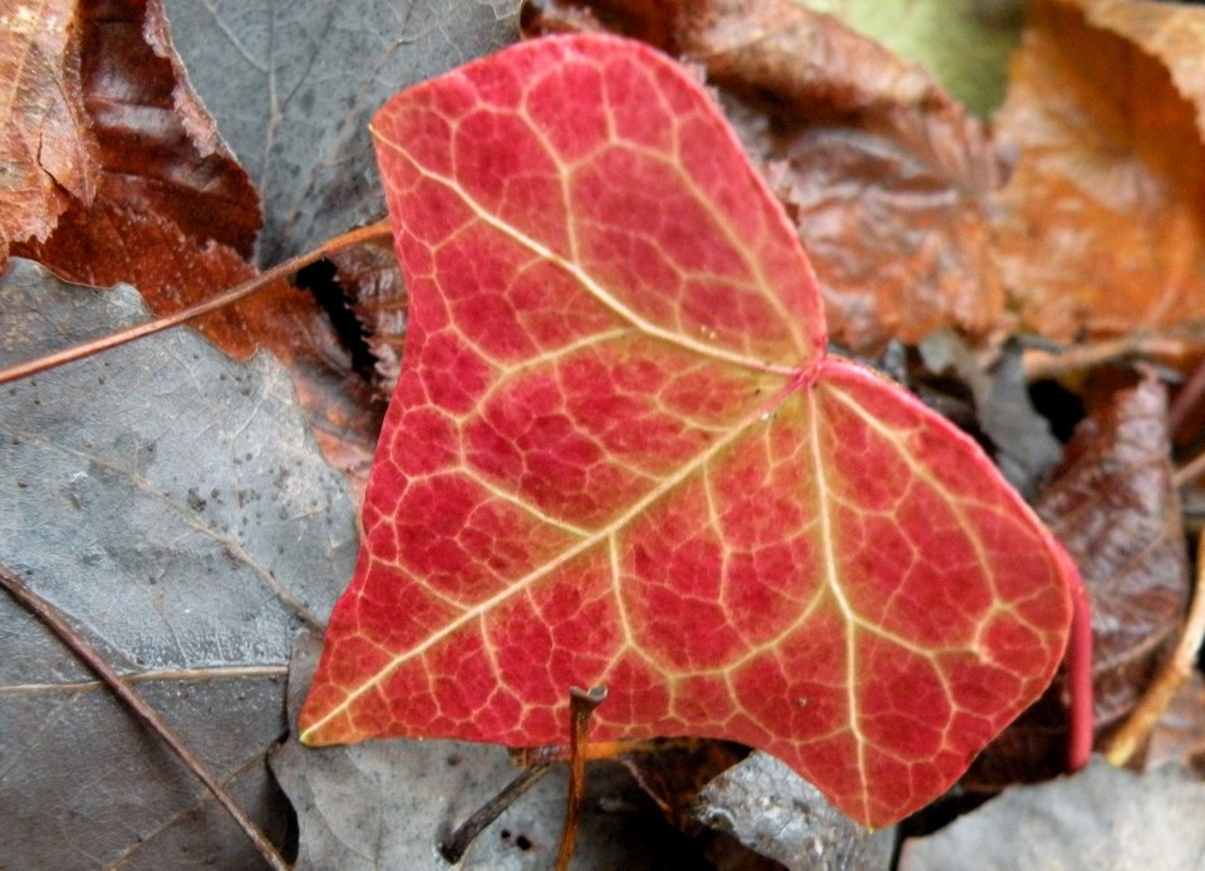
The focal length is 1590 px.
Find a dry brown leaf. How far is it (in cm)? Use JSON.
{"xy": [1115, 574], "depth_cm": 12.5}
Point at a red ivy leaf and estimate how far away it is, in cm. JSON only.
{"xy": [659, 462], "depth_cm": 8.9}
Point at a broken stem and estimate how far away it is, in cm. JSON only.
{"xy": [1080, 679], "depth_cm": 11.0}
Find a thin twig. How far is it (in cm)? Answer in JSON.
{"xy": [490, 812], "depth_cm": 10.1}
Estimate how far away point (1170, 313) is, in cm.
14.7
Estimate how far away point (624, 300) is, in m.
0.086
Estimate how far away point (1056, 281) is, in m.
0.148
